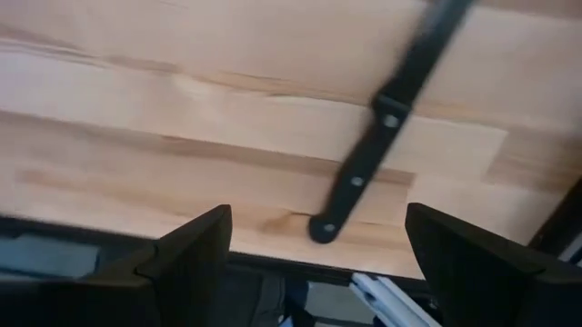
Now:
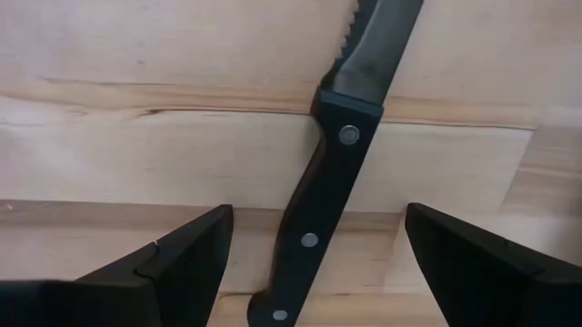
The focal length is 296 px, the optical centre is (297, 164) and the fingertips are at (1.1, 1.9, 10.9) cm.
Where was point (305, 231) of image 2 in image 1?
[353, 176]
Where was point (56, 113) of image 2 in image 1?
[219, 90]
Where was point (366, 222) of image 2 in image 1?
[395, 174]
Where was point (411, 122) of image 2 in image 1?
[431, 116]
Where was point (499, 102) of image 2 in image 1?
[488, 110]
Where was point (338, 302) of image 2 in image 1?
[367, 227]
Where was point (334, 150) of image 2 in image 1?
[379, 129]
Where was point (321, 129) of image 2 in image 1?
[374, 116]
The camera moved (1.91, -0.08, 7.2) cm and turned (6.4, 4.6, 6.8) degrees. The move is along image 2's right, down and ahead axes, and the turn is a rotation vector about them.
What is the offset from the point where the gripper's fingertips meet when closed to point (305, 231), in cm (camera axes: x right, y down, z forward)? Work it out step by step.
Same point in image 1: (353, 176)
Lens distortion: small
Corrected for the turn = (353, 176) rotated by (-6.4, -4.6, -6.8) degrees = (332, 204)
Shift in x = 332 - 305 = 27 px
Pixels from centre = 332 - 297 = 35 px
Depth = (focal length × move right - pixels from centre × move ahead) / shift = (296 × 1.91 - 35 × 7.2) / 27 = (565.36 - 252) / 27 = 313.36 / 27 = 11.6 cm
Right of the camera = (x - centre x) × depth / focal length = (305 - 297) × 11.6 / 296 = 0.3 cm
Down from the camera = (y - centre y) × depth / focal length = (231 - 164) × 11.6 / 296 = 2.6 cm
From the fingertips = (right, down, depth) - fingertips = (0.3, 2.6, 11.6) - (1.1, 1.9, 10.9) = (-0.8, 0.7, 0.7) cm
Would the fingertips close on that exact spot? yes
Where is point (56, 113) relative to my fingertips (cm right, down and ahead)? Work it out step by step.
Same point in image 1: (219, 90)
Lens distortion: small
Corrected for the turn = (219, 90) rotated by (-6.4, -4.6, -6.8) degrees = (188, 134)
Shift in x = 188 - 56 = 132 px
Pixels from centre = 188 - 297 = -109 px
Depth = (focal length × move right - pixels from centre × move ahead) / shift = (296 × 1.91 - (-109) × 7.2) / 132 = (565.36 - (-784.8)) / 132 = 1350.16 / 132 = 10.2 cm
Right of the camera = (x - centre x) × depth / focal length = (56 - 297) × 10.2 / 296 = -8.3 cm
Down from the camera = (y - centre y) × depth / focal length = (113 - 164) × 10.2 / 296 = -1.8 cm
From the fingertips = (right, down, depth) - fingertips = (-8.3, -1.8, 10.2) - (1.1, 1.9, 10.9) = (-9.4, -3.7, -0.7) cm
Would the fingertips close on that exact spot? no
